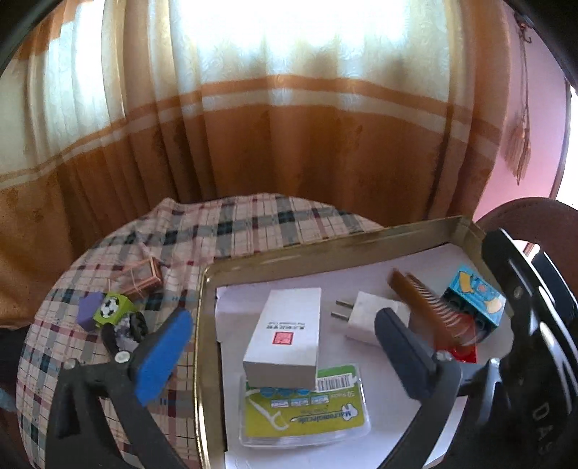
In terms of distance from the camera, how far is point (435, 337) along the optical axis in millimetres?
121

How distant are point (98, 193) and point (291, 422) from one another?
40.42 inches

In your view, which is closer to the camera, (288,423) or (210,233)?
(288,423)

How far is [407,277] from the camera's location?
16.8 centimetres

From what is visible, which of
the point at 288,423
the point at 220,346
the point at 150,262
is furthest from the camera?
the point at 150,262

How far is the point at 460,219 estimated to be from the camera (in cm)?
18.8

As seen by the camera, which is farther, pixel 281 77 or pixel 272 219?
pixel 281 77

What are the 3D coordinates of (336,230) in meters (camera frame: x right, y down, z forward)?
(0.066, -0.020, 0.266)

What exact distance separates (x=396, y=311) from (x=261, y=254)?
119 millimetres

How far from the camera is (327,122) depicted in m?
0.39

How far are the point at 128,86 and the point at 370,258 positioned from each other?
0.65 m

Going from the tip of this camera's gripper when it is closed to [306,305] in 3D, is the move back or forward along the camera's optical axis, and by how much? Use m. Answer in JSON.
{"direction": "forward", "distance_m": 0.020}

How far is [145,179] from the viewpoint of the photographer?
0.55 m

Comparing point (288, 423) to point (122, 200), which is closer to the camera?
point (288, 423)

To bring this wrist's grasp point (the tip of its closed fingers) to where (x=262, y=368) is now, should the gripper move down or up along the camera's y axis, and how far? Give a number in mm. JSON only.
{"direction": "down", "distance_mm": 27}

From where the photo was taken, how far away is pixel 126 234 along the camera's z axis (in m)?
0.28

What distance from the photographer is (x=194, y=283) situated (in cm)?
22.1

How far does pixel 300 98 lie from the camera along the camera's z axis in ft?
1.17

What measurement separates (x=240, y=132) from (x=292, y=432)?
514 mm

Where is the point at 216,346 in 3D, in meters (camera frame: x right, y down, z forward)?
(-0.053, 0.080, 0.159)

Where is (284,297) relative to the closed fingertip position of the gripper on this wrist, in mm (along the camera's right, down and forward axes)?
(2, 3, 32)

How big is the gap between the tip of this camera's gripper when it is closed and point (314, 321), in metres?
0.02

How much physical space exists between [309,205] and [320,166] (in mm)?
197

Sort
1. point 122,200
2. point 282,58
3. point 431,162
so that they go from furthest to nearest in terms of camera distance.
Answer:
point 122,200
point 431,162
point 282,58

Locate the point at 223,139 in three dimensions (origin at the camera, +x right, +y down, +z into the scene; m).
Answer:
(-0.134, -0.242, 0.446)

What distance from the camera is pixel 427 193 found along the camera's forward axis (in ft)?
1.25

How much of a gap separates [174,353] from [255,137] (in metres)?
0.47
